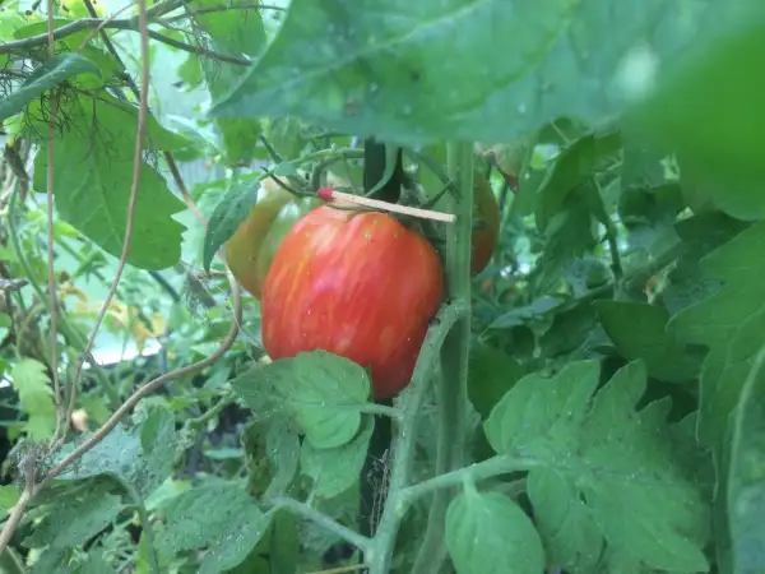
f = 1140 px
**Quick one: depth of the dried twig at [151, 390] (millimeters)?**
The distance between the lens and the dried twig at [151, 390] is 428 mm.

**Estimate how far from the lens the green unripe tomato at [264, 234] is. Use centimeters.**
Looking through the camera, the green unripe tomato at [264, 234] is about 46 cm away.

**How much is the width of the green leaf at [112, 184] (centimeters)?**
Width-wise, the green leaf at [112, 184] comes in at 6 cm.

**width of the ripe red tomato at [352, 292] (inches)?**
The real width of the ripe red tomato at [352, 292] is roughly 2 in.

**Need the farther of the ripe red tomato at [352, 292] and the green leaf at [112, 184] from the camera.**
Of the ripe red tomato at [352, 292] and the green leaf at [112, 184], the one sitting further away is the green leaf.

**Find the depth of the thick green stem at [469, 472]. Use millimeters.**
From where the picture was taken, the thick green stem at [469, 472] is about 354 mm away.

